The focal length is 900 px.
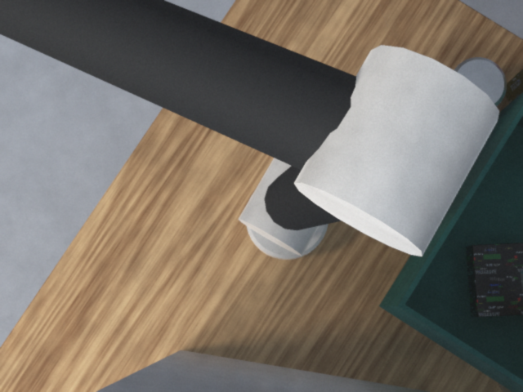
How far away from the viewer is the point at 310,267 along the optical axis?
1153 millimetres

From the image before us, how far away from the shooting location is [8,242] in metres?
1.776

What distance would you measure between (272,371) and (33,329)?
0.324 m

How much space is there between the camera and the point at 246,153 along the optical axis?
117.2 cm

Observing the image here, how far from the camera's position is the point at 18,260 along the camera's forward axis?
1.772m

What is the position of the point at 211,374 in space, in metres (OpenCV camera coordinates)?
(-0.048, 0.169, 0.857)

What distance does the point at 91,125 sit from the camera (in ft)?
5.917

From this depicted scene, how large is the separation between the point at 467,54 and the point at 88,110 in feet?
2.870

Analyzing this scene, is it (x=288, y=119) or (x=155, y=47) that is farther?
(x=155, y=47)

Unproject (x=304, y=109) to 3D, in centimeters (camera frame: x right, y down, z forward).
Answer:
(2.3, -4.7, 48.4)

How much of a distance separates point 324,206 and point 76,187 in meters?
1.340

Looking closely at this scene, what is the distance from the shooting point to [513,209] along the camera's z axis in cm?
115.5

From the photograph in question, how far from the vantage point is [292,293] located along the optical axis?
1149mm

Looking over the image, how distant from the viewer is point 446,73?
0.460 metres

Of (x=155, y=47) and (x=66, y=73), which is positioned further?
(x=66, y=73)

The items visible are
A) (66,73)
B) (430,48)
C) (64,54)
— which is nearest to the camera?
(64,54)

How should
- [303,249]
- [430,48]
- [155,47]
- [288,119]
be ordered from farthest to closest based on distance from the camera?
[430,48]
[303,249]
[155,47]
[288,119]

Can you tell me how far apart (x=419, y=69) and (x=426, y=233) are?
0.279 ft

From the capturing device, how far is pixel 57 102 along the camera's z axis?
181.0 cm

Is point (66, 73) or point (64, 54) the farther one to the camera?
point (66, 73)

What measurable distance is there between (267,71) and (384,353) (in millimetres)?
713

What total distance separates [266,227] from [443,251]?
1.021 feet

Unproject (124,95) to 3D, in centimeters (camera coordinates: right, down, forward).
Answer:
(-27.4, -20.0, 181.0)
